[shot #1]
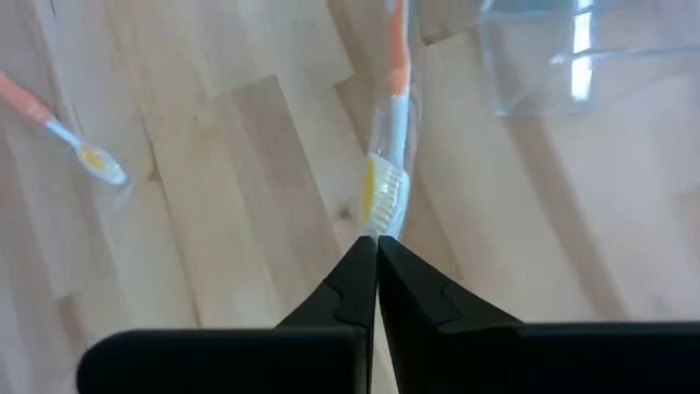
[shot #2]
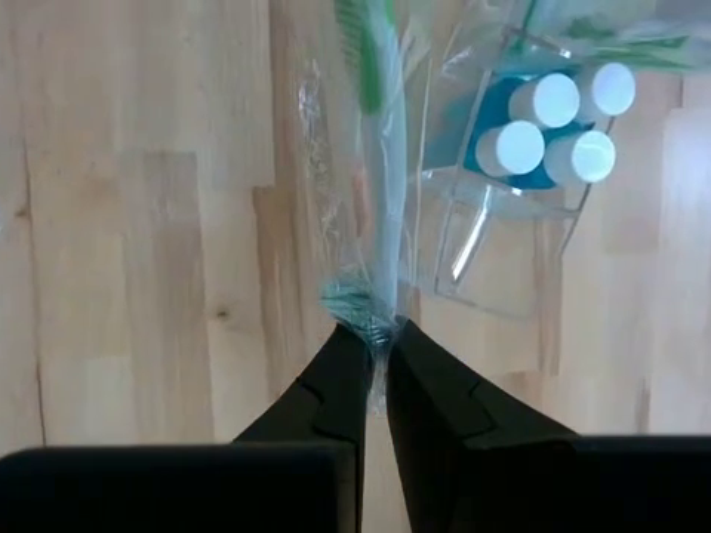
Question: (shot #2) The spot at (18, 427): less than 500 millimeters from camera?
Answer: yes

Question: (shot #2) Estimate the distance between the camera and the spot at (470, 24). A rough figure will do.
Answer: 292 millimeters

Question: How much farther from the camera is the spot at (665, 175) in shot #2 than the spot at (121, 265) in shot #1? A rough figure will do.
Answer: 122 millimeters

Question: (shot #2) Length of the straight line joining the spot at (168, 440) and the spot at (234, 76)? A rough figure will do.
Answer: 214 millimeters

